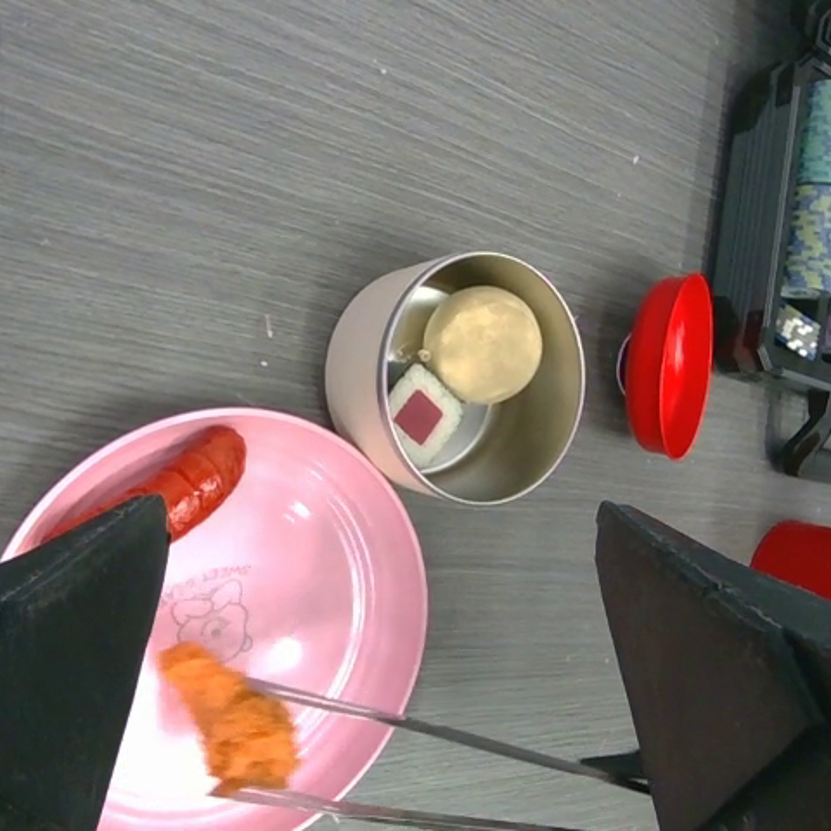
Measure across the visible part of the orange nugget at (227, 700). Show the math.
True span ~ 5.9 cm
Opposite edges: (205, 649), (266, 788)
Span in pixels = sqrt((266 - 205)**2 + (788 - 649)**2) = 152 px
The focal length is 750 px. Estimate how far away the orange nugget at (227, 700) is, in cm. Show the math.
Depth = focal length * true span / span in pixels = 750 * 5.9 / 152 = 29.1 cm
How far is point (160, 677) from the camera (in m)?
0.327
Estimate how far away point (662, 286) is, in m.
0.425
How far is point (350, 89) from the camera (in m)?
0.367
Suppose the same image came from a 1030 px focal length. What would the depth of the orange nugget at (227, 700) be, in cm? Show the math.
Depth = focal length * true span / span in pixels = 1030 * 5.9 / 152 = 40.0 cm
